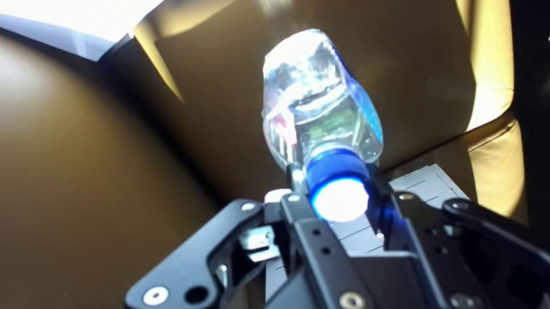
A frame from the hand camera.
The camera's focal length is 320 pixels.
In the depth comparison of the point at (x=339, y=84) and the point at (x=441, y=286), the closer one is the point at (x=441, y=286).
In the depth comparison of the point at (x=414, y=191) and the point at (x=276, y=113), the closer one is the point at (x=276, y=113).
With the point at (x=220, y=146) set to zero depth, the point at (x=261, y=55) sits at -7.3 cm.
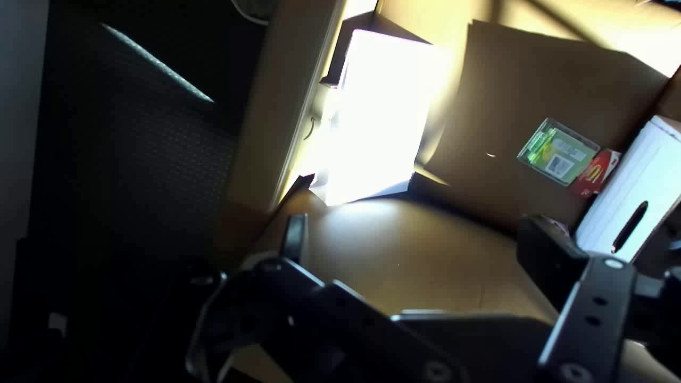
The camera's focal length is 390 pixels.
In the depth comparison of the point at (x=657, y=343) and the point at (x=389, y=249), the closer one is the point at (x=657, y=343).
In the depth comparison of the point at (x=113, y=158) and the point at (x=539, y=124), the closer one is the point at (x=539, y=124).
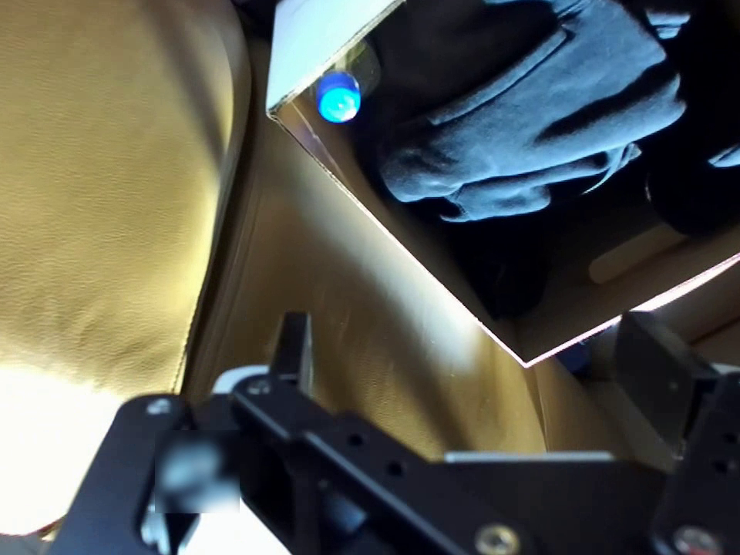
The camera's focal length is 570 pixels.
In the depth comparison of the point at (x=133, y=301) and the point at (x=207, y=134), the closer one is the point at (x=133, y=301).
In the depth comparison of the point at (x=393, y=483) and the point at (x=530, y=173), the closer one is the point at (x=393, y=483).
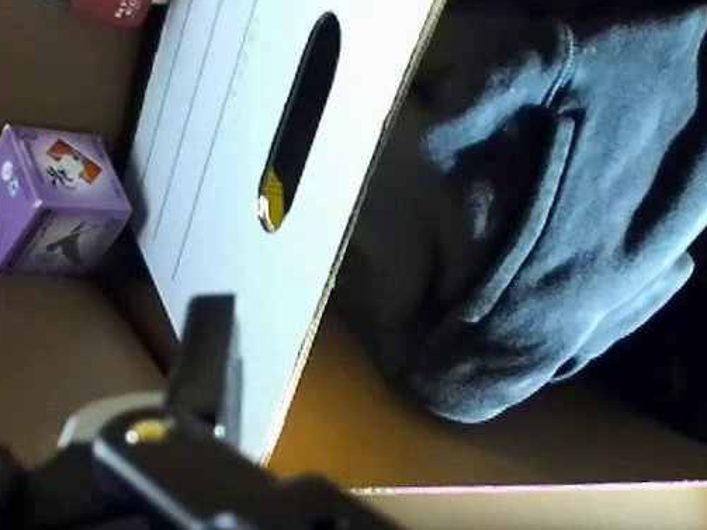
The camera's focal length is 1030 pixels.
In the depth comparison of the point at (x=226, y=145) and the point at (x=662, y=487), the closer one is the point at (x=226, y=145).
